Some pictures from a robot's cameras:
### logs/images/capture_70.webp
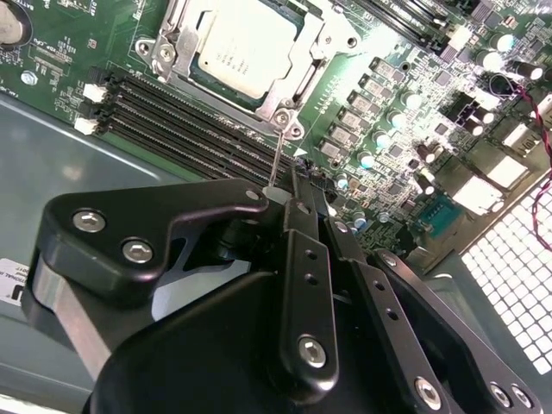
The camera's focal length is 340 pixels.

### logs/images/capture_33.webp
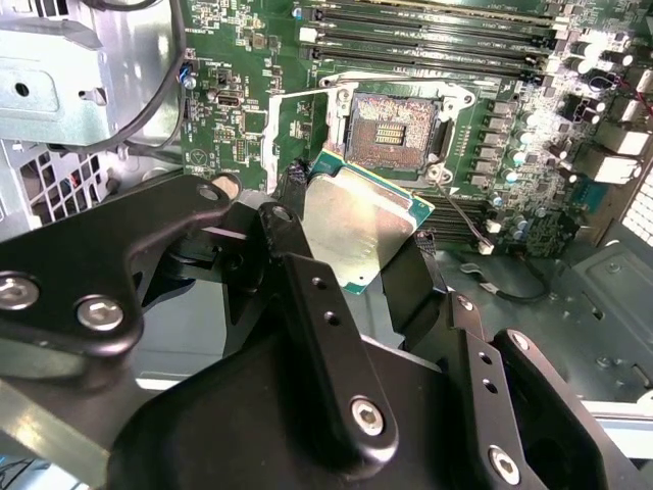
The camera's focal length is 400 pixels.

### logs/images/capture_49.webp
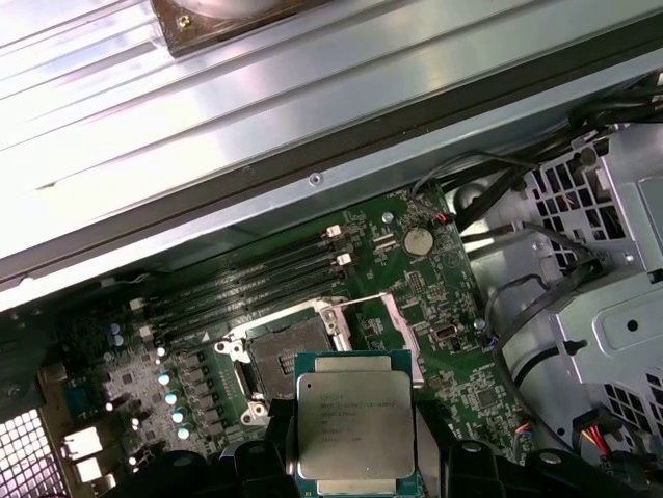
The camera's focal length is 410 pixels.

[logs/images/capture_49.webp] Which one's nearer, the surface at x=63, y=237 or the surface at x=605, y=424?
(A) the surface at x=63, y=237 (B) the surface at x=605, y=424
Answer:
A
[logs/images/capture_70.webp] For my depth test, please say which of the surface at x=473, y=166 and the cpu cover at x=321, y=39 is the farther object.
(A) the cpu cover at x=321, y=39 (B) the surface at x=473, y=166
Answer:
B
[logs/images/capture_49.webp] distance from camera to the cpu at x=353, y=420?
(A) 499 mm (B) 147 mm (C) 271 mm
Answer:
B
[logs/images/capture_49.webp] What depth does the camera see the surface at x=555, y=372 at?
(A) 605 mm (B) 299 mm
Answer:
B
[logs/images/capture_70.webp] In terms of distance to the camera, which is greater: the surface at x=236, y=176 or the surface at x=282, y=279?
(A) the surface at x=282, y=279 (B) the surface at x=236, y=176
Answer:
B
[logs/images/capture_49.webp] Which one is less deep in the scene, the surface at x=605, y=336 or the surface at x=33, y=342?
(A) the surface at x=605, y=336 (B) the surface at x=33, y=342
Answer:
A
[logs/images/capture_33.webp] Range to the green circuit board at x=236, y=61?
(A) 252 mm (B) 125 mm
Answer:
A
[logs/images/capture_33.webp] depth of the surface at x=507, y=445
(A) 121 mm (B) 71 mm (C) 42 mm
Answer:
B
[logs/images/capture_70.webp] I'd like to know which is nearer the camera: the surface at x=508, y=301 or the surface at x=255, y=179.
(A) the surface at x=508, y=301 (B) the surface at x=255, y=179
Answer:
A
